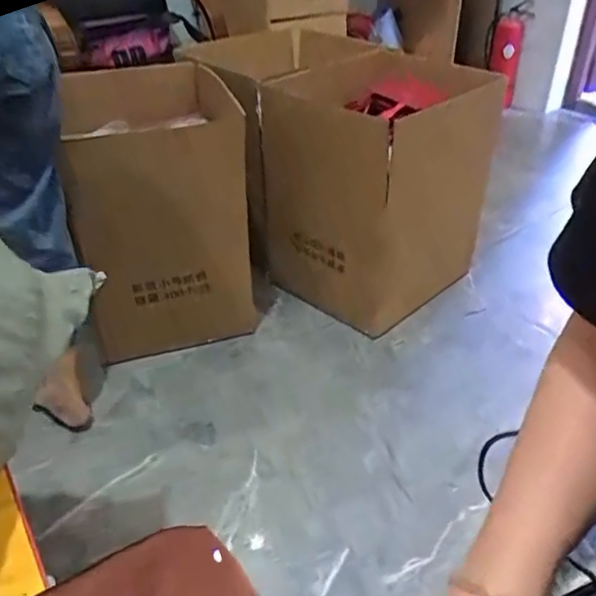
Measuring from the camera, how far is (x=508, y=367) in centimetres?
143.0

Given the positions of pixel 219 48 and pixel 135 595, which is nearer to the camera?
pixel 135 595

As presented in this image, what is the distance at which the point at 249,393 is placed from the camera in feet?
4.46

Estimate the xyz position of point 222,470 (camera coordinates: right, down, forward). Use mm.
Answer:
(-158, 359, 1244)

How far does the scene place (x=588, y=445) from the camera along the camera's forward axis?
1.192 ft

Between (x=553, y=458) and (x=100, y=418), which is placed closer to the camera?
(x=553, y=458)

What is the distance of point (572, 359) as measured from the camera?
398 mm

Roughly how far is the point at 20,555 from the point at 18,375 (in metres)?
0.16

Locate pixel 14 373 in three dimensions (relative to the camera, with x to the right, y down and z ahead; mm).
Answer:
(-264, 70, 557)

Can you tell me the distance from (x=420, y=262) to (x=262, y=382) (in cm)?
57.8

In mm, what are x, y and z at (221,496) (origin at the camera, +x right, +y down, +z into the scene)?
(-159, 411, 1240)

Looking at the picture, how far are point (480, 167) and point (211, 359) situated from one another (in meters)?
0.88

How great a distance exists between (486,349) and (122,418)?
0.88 m

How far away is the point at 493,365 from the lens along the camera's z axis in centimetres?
143.5

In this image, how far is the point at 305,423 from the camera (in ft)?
4.32

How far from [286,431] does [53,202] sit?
66.1cm

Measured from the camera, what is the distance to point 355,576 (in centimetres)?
100.1

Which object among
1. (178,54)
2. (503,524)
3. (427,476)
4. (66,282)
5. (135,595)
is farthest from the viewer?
(178,54)

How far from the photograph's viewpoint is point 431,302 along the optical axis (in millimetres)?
1662

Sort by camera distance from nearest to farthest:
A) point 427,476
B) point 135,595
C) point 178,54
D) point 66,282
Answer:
point 135,595, point 66,282, point 427,476, point 178,54

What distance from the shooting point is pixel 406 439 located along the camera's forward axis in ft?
4.29

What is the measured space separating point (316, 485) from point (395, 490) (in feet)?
0.54

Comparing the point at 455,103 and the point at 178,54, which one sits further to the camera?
the point at 178,54
